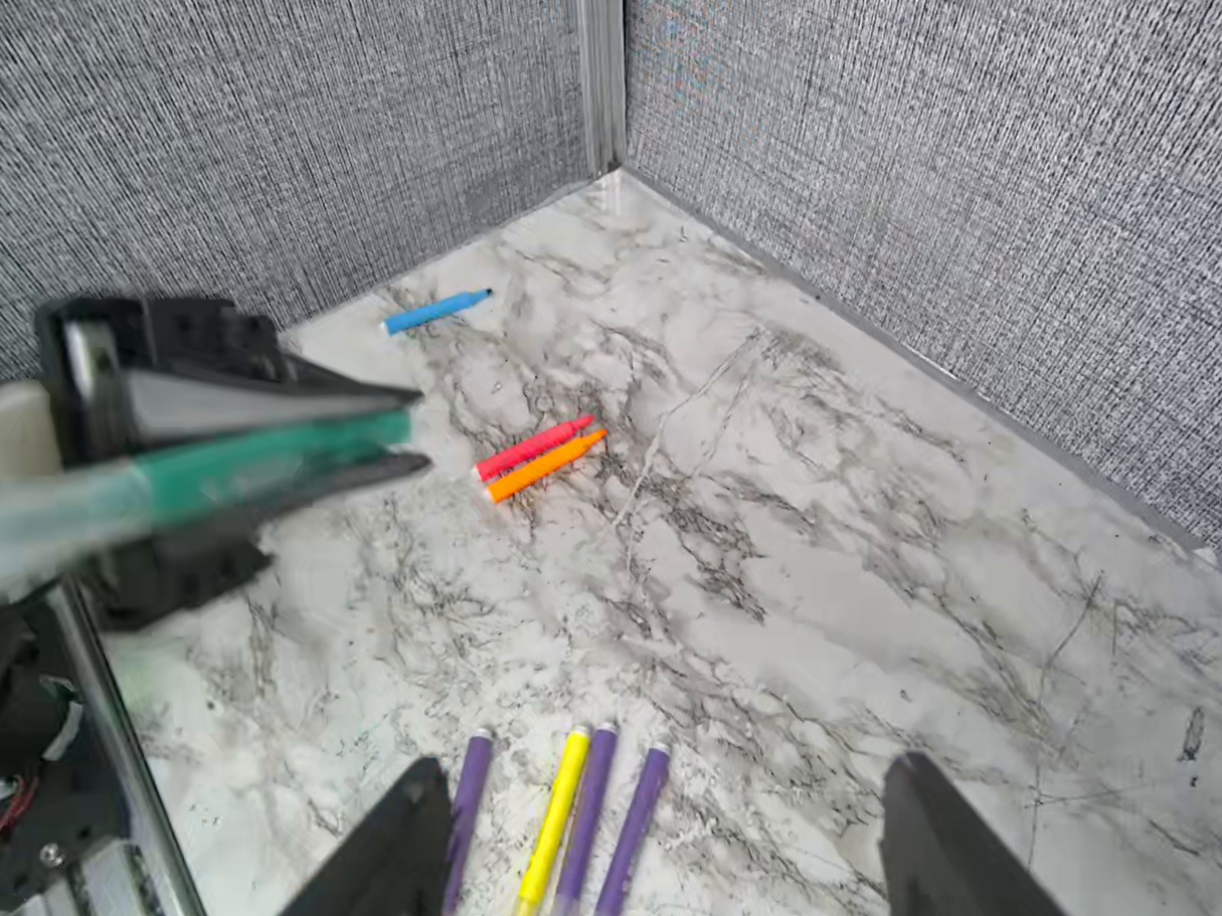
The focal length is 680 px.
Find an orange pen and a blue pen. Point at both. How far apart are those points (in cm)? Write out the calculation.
Orange pen: at (581, 445), depth ≈ 62.2 cm
Blue pen: at (433, 312), depth ≈ 72.9 cm
Offset in the image plane ≈ 21.7 cm
Depth offset = 72.9 - 62.2 = 10.7 cm
Total distance = sqrt(offset in the image plane^2 + depth offset^2) = sqrt(21.7^2 + 10.7^2) = 24.2 cm
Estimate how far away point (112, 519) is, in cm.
14.9
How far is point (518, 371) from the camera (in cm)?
69.2
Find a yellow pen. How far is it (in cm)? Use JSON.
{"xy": [534, 885], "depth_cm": 41.4}
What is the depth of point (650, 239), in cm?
82.7
